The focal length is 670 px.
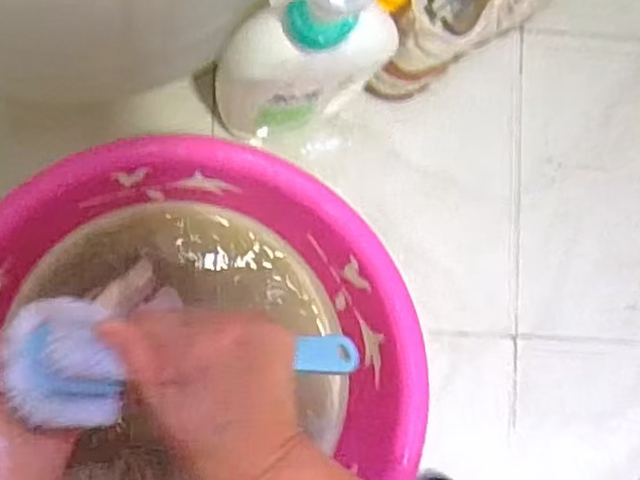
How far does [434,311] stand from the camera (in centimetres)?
65.9

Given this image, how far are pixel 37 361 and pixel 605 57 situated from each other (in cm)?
62.8

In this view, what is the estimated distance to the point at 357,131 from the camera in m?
0.644

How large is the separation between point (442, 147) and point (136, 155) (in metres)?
0.315

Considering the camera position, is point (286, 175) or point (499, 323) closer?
point (286, 175)

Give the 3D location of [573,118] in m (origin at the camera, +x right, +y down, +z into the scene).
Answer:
(0.239, -0.119, 0.704)

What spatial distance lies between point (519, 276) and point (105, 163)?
413mm

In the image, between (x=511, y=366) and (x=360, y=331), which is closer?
(x=360, y=331)

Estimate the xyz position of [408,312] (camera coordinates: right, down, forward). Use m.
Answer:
(0.061, 0.054, 0.511)

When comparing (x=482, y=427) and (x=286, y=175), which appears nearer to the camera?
(x=286, y=175)

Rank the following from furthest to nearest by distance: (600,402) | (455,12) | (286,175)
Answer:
1. (600,402)
2. (455,12)
3. (286,175)

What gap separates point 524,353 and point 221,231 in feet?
1.031

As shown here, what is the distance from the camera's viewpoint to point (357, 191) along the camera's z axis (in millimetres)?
650

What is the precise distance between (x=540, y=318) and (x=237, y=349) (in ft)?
1.377

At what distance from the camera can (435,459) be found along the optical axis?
64.8 cm

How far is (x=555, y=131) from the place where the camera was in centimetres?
70.2

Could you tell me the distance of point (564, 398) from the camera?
26.84 inches

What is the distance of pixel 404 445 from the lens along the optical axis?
0.504 meters

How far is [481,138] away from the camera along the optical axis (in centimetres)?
67.8

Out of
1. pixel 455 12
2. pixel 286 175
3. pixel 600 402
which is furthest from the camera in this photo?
pixel 600 402

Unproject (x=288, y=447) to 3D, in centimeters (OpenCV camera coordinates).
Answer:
(-1.8, 10.8, 34.6)

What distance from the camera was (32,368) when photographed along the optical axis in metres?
0.292

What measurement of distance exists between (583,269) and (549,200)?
74 millimetres
